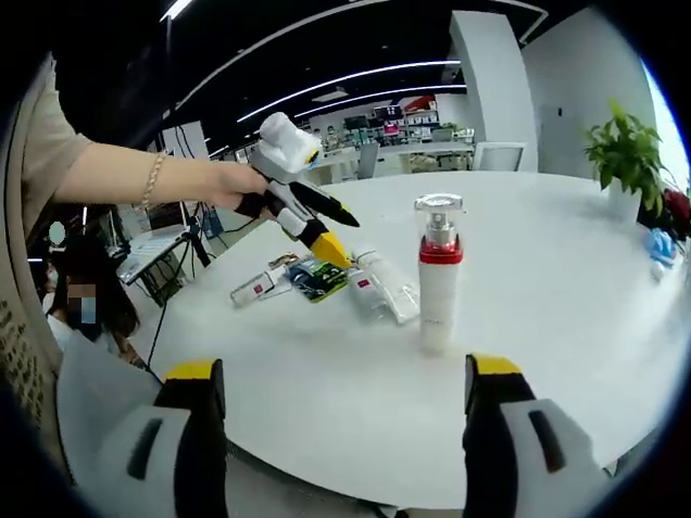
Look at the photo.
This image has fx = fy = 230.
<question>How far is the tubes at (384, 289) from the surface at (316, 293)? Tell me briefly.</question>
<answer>The distance separating the tubes at (384, 289) and the surface at (316, 293) is roughly 12.3cm.</answer>
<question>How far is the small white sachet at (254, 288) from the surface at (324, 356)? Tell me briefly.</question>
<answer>The distance separating the small white sachet at (254, 288) and the surface at (324, 356) is roughly 20.6cm.</answer>
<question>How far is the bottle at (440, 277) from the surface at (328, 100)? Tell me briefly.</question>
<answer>The distance separating the bottle at (440, 277) and the surface at (328, 100) is roughly 596.9cm.</answer>
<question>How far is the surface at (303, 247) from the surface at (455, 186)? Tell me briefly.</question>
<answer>The distance separating the surface at (303, 247) and the surface at (455, 186) is roughly 59.3cm.</answer>
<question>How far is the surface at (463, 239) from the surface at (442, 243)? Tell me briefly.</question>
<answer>The distance separating the surface at (463, 239) and the surface at (442, 243) is roughly 29.4cm.</answer>
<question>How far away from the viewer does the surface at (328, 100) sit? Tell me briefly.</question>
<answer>Along the camera's viewing axis, the surface at (328, 100) is 464.3cm out.</answer>
